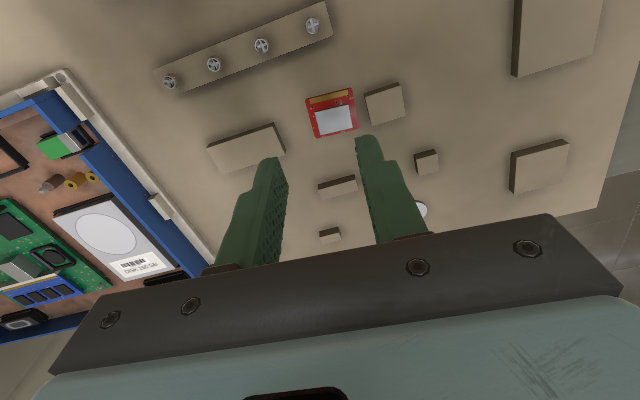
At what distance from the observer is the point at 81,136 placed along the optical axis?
0.597 ft

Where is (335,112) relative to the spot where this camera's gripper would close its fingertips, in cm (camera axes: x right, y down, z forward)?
(1.0, -3.6, 3.2)

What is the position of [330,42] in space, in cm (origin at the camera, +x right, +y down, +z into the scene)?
(0.6, -8.9, 16.4)

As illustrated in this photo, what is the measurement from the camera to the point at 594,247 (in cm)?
143.2

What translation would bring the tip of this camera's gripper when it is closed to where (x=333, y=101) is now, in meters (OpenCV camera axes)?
(0.009, -0.042, 0.030)

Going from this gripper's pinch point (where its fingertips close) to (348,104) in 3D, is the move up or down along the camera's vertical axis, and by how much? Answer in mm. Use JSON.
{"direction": "up", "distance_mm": 40}

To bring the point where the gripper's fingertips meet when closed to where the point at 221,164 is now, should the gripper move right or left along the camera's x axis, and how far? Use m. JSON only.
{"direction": "left", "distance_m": 0.068}

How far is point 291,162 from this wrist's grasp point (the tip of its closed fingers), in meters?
0.06

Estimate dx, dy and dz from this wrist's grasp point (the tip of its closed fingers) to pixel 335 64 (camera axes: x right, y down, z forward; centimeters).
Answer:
(0.9, -6.0, 1.9)

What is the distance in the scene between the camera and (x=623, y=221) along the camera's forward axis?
4.371ft

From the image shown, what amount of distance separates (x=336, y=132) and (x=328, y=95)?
0.082 feet

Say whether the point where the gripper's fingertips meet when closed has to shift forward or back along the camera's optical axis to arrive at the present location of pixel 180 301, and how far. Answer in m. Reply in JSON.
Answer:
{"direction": "back", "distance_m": 0.084}

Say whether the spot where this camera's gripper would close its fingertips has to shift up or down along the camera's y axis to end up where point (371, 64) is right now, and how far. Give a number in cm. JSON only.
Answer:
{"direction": "up", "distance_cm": 6.0}

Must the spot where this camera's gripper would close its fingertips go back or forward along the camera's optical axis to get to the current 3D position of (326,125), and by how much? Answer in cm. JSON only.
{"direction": "forward", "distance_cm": 3.7}

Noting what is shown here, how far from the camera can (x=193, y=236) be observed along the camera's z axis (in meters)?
0.24

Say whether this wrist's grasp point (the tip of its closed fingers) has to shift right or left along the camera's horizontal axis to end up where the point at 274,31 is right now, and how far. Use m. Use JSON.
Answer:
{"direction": "left", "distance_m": 0.024}

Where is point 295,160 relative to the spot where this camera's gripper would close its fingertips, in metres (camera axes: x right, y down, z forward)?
(-0.017, -0.009, 0.056)

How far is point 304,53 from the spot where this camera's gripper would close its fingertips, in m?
0.07

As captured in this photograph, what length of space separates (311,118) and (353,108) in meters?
0.03

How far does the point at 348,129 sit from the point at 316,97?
0.03m
